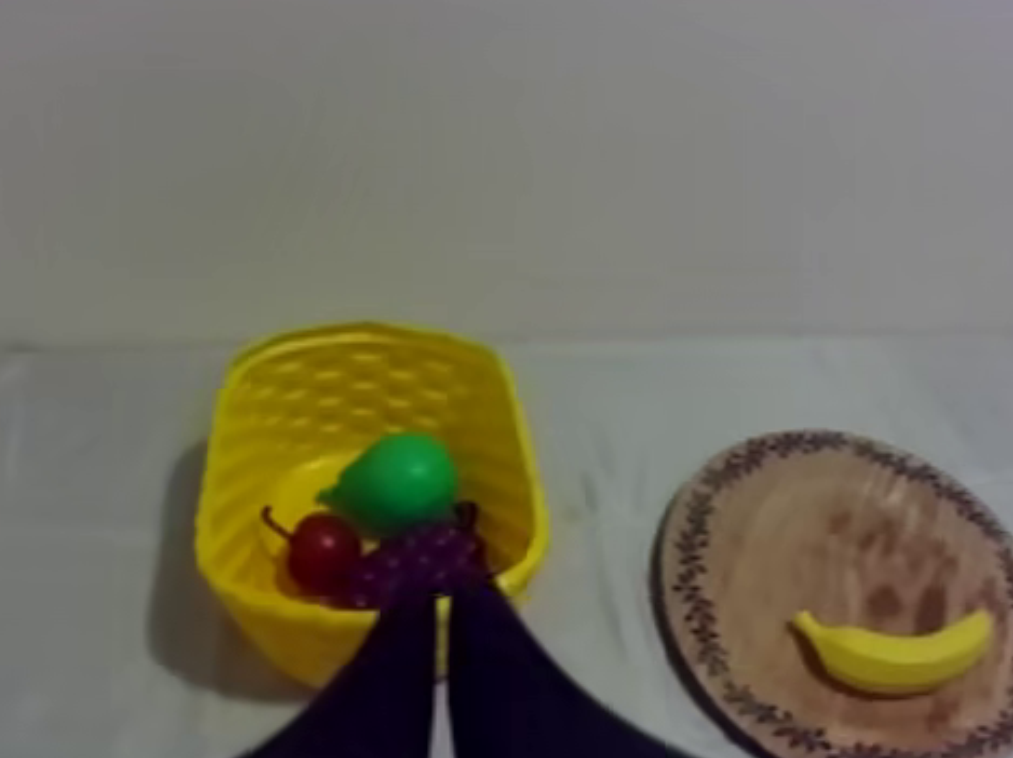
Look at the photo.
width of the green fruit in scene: 74 millimetres
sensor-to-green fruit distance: 533 millimetres
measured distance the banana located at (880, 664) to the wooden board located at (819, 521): 138 millimetres
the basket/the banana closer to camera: The banana
